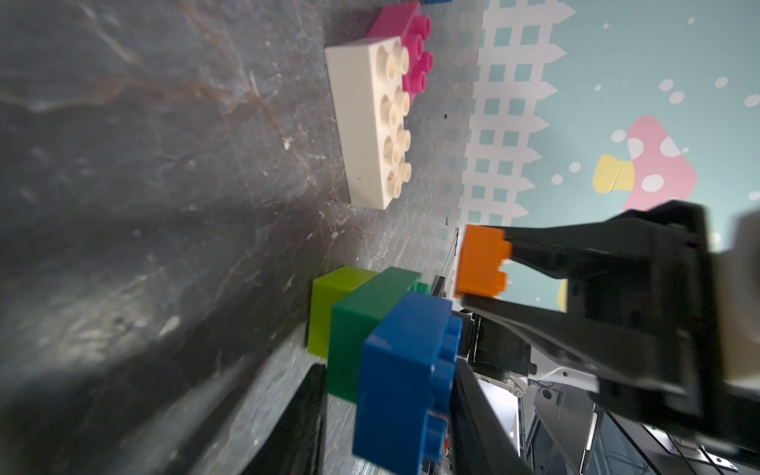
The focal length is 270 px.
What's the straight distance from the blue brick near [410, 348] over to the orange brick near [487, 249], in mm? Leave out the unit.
87
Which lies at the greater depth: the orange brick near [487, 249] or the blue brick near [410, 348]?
orange brick
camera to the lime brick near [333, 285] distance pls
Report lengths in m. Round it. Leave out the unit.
0.11
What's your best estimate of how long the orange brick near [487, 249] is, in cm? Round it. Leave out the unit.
4
